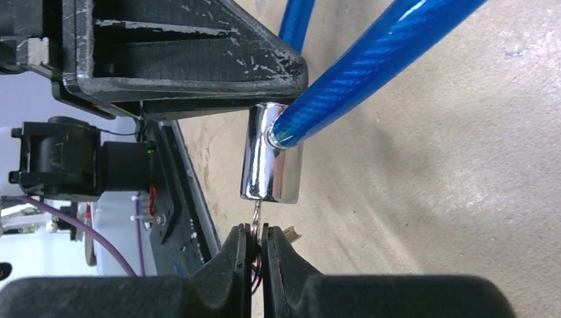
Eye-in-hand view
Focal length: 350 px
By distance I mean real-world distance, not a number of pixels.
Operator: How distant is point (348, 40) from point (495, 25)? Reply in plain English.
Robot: Straight-line distance, point (495, 25) to point (348, 40): 7.3 centimetres.
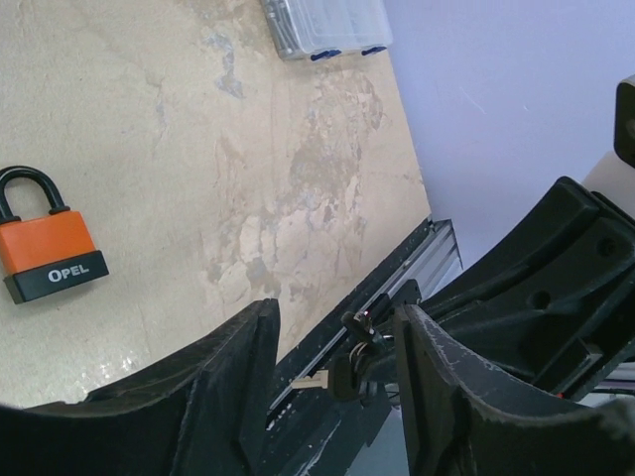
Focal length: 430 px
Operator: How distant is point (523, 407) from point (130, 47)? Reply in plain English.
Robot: Straight-line distance, point (130, 47) to point (523, 407): 34.7 centimetres.
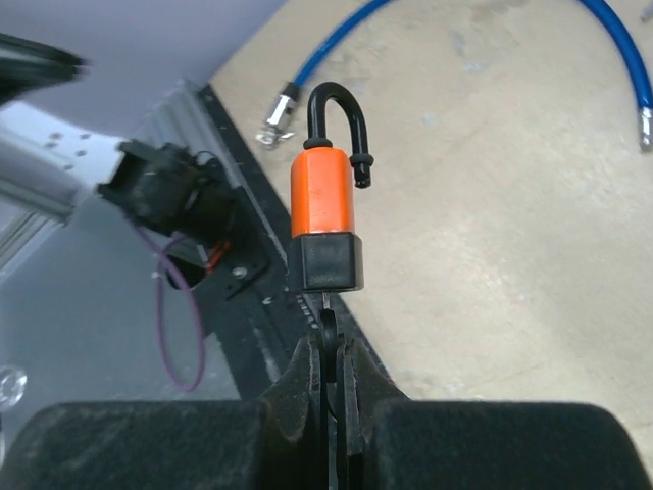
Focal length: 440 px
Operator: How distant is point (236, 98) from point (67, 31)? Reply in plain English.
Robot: Straight-line distance, point (67, 31) to point (236, 98): 23.2 centimetres.
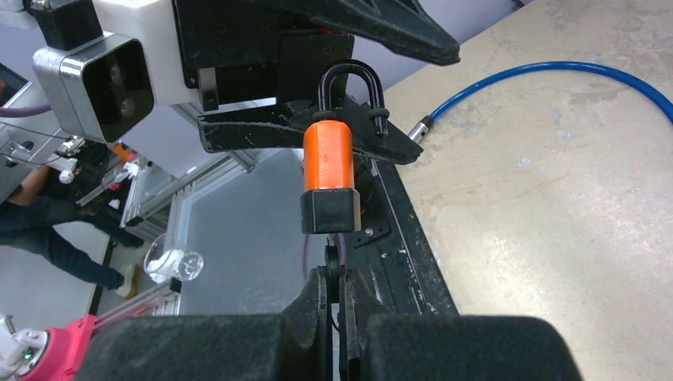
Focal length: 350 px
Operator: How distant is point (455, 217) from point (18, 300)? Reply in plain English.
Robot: Straight-line distance, point (18, 300) to point (455, 217): 258.7 centimetres.
